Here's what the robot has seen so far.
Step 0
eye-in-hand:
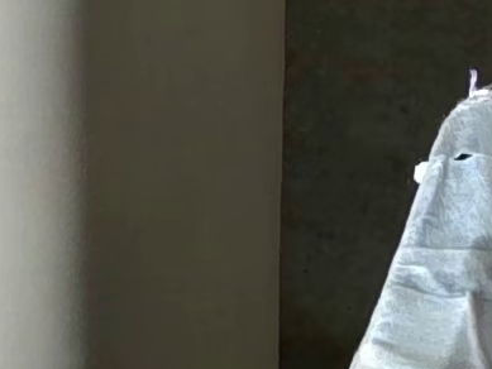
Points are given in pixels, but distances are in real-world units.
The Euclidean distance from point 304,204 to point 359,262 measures 5.8 cm.
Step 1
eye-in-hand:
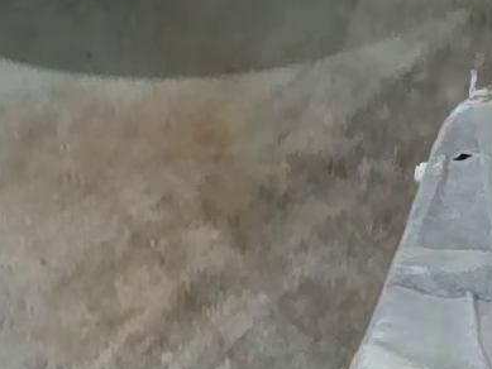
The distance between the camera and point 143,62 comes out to 90.2 cm.
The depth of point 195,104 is 86.7 cm.
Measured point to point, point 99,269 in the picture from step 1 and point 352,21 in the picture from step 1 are 36.4 cm apart.
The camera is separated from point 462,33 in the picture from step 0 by 56.2 cm.
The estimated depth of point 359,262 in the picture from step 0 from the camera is 58.8 cm.
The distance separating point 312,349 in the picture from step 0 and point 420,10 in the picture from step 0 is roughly 25.7 cm.
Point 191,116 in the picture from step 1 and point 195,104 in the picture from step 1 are 1.5 cm apart.
